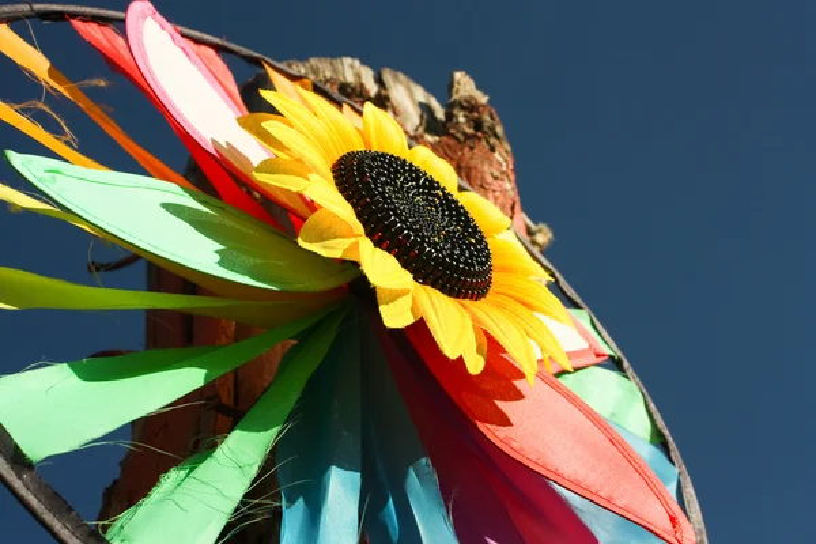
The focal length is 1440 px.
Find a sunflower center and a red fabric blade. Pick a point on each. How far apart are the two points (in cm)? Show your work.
Sunflower center: at (416, 222), depth ~ 49.8 cm
Red fabric blade: at (199, 155), depth ~ 51.9 cm
Gap in the image plane ~ 8.2 cm
Depth gap = 51.9 - 49.8 = 2.1 cm
Total distance = sqrt(gap in the image plane**2 + depth gap**2) = sqrt(8.2**2 + 2.1**2) = 8.5 cm
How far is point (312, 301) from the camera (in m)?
0.498
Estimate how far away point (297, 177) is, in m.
0.475
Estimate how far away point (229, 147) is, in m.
0.510
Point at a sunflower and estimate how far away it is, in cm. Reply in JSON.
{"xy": [408, 230], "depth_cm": 49.0}
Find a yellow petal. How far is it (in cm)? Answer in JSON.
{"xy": [531, 295], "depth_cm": 53.0}
